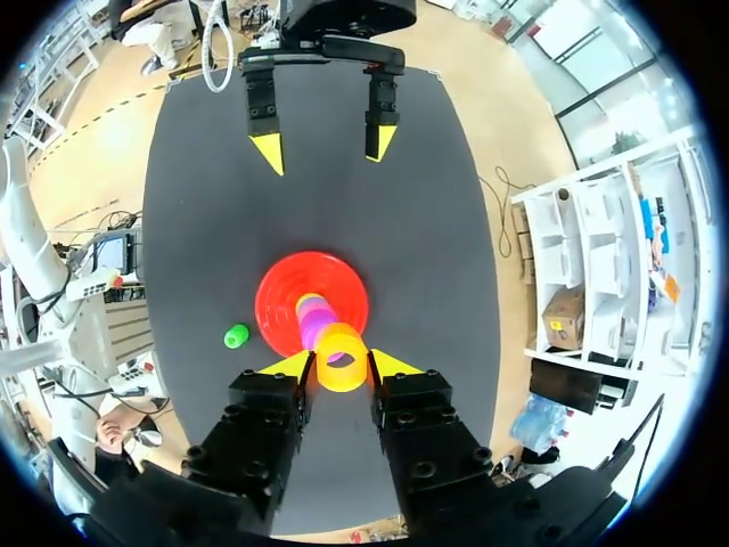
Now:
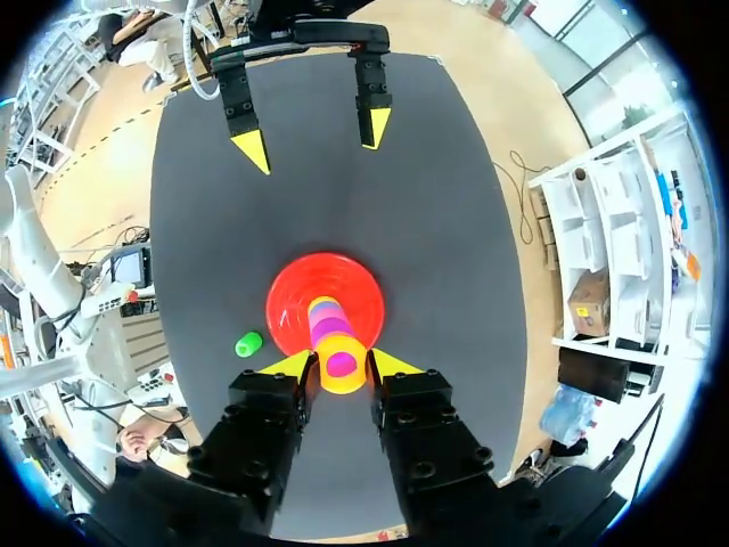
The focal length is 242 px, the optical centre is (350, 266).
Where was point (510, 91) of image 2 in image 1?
[503, 108]
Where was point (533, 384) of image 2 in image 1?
[505, 393]
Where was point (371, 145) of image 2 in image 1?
[375, 157]
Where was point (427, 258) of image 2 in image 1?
[411, 263]
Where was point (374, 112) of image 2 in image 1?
[382, 128]
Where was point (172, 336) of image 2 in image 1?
[159, 326]
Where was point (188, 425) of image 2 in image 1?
[163, 417]
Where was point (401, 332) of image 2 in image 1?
[383, 331]
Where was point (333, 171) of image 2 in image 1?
[328, 174]
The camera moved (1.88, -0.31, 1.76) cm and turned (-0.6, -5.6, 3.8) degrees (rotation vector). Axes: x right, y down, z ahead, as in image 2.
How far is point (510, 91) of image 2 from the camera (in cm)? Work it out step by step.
Same point in image 1: (503, 108)
Lens distortion: too large to triangulate
Estimated depth ≈ 131.9 cm
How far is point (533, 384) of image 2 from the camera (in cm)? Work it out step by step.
Same point in image 1: (505, 393)
Lens distortion: too large to triangulate
Estimated depth ≈ 118.9 cm
